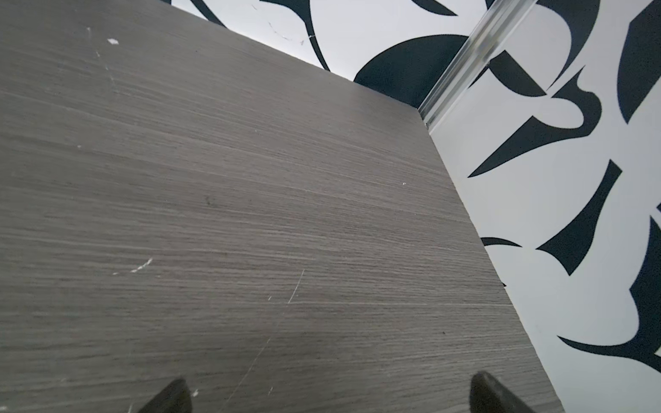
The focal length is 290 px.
* **the spot at pixel <569, 204> depth from viewpoint:** 31.9 centimetres
* **the spot at pixel <169, 158> depth from viewpoint:** 21.4 centimetres
* **the spot at pixel <525, 256> depth from viewpoint:** 35.4 centimetres
* **the spot at pixel <569, 286> depth from viewpoint:** 30.9 centimetres
